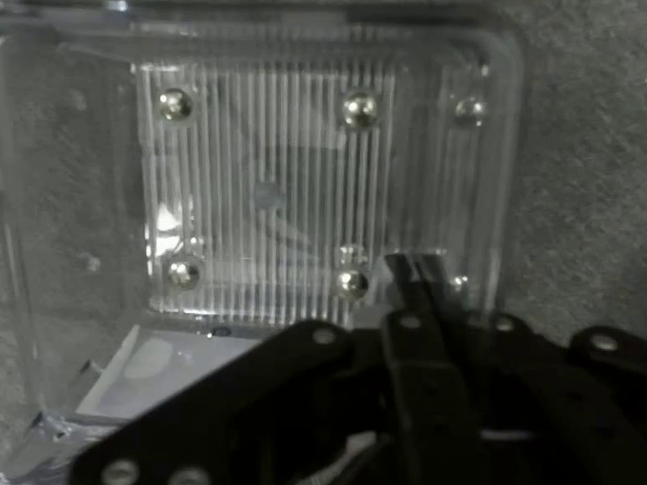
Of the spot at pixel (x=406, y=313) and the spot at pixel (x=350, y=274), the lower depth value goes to the spot at pixel (x=406, y=313).
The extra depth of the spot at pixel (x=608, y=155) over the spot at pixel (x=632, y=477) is 125 millimetres.
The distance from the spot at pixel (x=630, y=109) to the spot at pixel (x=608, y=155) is 16 millimetres.
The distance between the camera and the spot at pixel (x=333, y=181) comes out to 199 millimetres.
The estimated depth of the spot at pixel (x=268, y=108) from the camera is 192 millimetres.
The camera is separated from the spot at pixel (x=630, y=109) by 199 millimetres.
